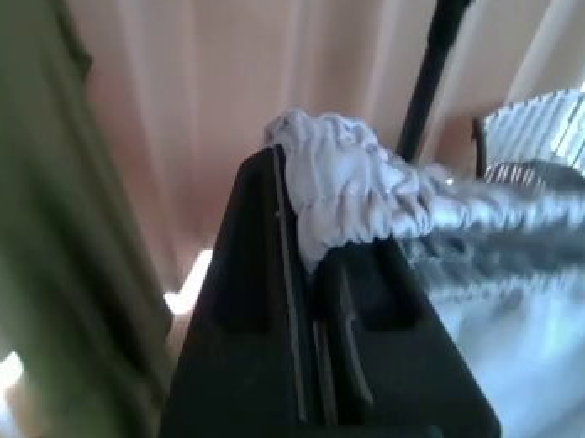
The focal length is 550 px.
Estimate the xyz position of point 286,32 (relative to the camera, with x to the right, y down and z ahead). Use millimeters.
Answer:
(-9, -256, 743)

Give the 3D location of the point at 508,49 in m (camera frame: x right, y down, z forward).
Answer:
(0.384, -0.305, 0.998)

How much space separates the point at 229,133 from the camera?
83.5cm

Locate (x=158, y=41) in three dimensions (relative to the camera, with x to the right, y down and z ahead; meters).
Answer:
(-0.167, -0.223, 0.668)

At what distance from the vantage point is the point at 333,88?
2.804ft

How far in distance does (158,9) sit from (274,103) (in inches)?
9.53

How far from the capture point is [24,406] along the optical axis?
0.970 m

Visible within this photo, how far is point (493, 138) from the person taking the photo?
89.1cm

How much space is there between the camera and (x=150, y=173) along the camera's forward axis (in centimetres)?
81.8

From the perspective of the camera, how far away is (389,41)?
0.832 meters

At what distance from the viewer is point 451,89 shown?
0.994 m

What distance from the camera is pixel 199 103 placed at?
76.7cm

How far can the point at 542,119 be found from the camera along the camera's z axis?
0.937 m
